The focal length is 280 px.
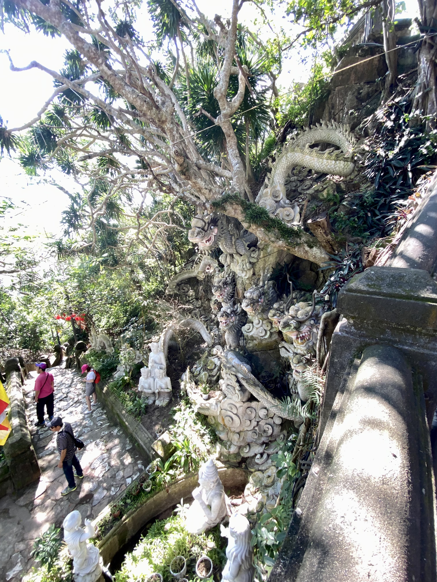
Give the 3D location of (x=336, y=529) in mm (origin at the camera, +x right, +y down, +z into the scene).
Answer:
(331, 668, 779)

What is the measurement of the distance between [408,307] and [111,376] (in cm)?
789

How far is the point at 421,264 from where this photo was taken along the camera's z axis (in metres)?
1.83

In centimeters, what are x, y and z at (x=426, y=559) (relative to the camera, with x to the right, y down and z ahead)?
(55, 72, 74)

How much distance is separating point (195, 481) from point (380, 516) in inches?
178

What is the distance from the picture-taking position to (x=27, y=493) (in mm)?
4734

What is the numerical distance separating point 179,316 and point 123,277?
3.71 meters

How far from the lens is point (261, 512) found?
372cm

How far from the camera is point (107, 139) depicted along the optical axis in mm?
6688

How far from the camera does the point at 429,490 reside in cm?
88

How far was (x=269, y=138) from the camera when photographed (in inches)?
350

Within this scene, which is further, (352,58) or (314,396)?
(352,58)

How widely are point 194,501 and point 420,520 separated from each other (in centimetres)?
382

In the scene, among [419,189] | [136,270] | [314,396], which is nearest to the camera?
[314,396]

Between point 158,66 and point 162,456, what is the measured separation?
8.46 m

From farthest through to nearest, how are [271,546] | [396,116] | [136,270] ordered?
1. [136,270]
2. [396,116]
3. [271,546]

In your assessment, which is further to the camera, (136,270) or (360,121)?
(136,270)

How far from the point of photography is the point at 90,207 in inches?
281

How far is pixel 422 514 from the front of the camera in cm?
81

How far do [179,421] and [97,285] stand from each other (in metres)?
6.77

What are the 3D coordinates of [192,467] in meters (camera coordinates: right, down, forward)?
(-0.43, 2.87, 4.50)

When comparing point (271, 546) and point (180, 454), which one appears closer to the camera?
point (271, 546)

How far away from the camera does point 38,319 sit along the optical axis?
1078 cm
